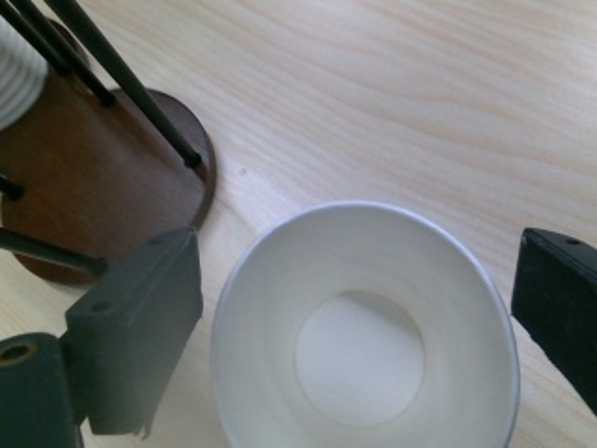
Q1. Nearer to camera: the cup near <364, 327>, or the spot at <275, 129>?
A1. the cup near <364, 327>

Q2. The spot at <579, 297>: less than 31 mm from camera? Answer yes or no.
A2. no

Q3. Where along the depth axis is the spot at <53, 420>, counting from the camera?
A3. 50 mm

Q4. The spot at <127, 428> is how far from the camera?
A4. 70 mm

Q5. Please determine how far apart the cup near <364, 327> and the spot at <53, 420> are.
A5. 135 mm

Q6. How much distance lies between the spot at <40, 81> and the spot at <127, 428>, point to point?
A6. 220 mm

